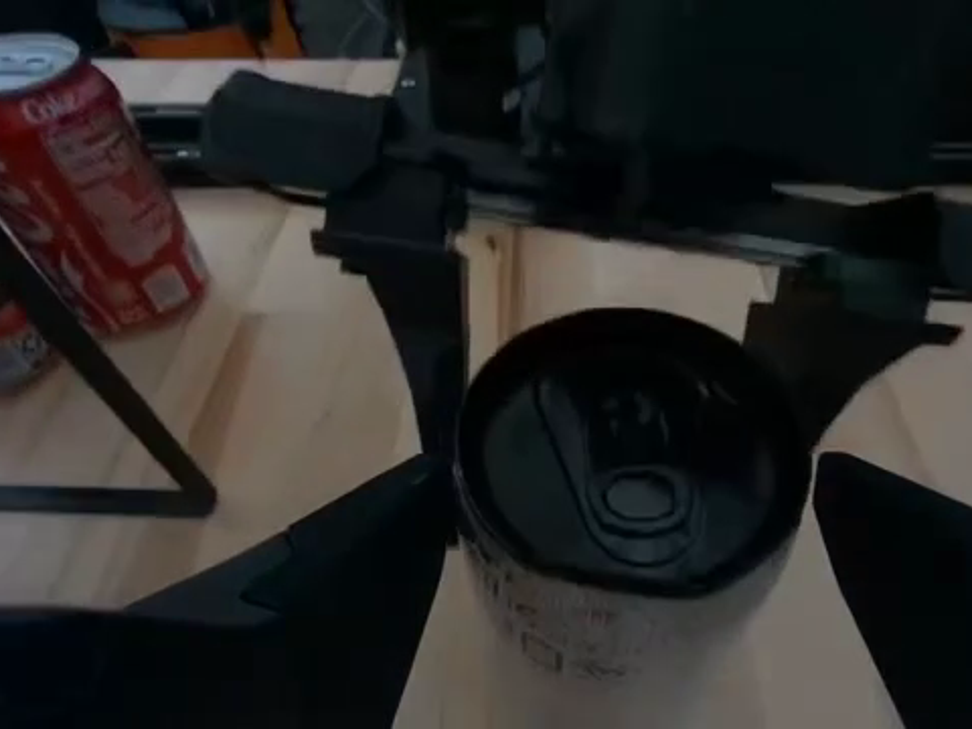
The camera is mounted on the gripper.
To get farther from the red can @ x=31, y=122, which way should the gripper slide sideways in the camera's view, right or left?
Right

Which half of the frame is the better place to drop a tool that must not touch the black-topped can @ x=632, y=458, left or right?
Left

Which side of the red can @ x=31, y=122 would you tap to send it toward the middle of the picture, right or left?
Left

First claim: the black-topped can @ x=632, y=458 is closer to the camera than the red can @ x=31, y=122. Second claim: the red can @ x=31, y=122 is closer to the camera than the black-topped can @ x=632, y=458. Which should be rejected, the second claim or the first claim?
The second claim

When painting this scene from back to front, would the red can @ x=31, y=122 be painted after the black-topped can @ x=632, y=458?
No

